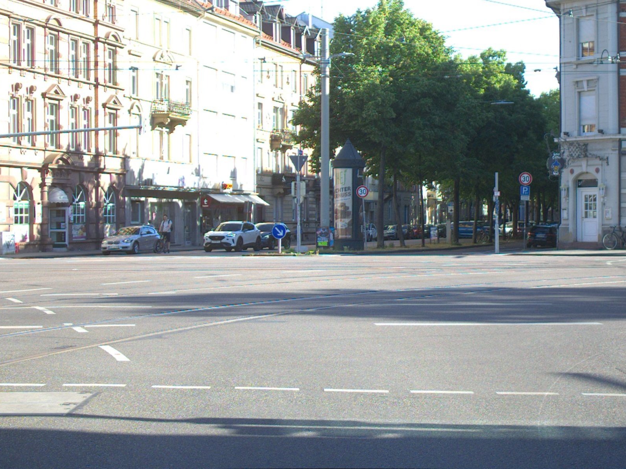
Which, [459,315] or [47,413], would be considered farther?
[459,315]

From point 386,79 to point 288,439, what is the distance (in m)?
58.0

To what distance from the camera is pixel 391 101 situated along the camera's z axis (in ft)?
217

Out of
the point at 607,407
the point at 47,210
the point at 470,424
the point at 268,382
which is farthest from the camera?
the point at 47,210

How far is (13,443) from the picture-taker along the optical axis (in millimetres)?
8224

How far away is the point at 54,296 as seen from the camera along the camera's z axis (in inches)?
874

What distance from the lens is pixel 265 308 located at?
19.5 metres

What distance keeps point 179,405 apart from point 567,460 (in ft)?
10.1

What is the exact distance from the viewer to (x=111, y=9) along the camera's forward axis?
7369 cm

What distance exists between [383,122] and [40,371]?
185ft

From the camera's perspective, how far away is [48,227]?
6727cm

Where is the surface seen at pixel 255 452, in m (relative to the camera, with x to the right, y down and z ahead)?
(-0.35, 1.33, 8.26)

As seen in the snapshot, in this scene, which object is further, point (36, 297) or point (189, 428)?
point (36, 297)

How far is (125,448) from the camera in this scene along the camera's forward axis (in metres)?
8.32

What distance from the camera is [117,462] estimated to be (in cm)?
784

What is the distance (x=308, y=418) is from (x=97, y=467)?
2230 millimetres

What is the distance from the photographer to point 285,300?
839 inches

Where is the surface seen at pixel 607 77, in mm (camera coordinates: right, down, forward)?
(12732, -6763, 57915)

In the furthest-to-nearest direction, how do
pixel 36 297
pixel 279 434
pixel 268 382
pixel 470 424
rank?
pixel 36 297 > pixel 268 382 > pixel 470 424 > pixel 279 434

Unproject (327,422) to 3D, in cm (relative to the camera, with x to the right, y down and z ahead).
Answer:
(10, 130, 931)

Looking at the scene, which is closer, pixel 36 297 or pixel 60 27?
pixel 36 297

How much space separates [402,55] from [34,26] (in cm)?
1893

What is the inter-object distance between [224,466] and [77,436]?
1.27 metres
